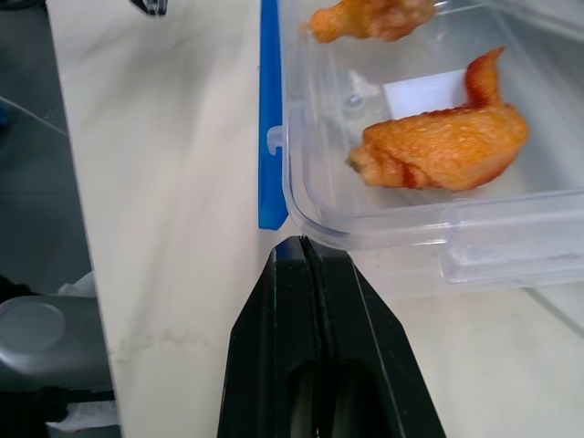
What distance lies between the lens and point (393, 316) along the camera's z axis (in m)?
0.065

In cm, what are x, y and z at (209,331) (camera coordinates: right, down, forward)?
(-3.7, 5.4, 17.3)

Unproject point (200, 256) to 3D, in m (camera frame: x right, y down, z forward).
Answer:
(-0.047, 0.020, 0.196)

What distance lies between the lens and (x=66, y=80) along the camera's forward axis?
32.1 centimetres

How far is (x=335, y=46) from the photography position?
0.708 feet

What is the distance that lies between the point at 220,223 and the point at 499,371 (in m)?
0.147

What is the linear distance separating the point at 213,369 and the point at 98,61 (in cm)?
29.9

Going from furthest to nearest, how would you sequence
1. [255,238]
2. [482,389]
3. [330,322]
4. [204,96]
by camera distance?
[204,96] > [255,238] > [482,389] > [330,322]

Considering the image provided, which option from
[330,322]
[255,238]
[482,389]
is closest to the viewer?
[330,322]

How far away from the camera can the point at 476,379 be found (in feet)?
0.450

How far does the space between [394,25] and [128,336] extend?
216 millimetres

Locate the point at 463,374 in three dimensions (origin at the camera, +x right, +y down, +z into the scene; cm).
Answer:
(6.8, 6.0, 13.9)

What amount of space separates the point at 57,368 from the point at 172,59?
292mm

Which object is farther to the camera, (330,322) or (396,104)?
(396,104)

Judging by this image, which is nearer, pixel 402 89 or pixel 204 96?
pixel 402 89

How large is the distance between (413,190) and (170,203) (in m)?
0.141

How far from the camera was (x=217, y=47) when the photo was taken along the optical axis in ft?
0.956

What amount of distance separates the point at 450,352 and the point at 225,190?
0.142 meters

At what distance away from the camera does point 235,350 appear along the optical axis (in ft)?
0.198

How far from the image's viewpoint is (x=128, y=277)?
0.201m

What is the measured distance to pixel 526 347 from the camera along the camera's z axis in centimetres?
13.8

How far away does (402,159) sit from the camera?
6.01 inches
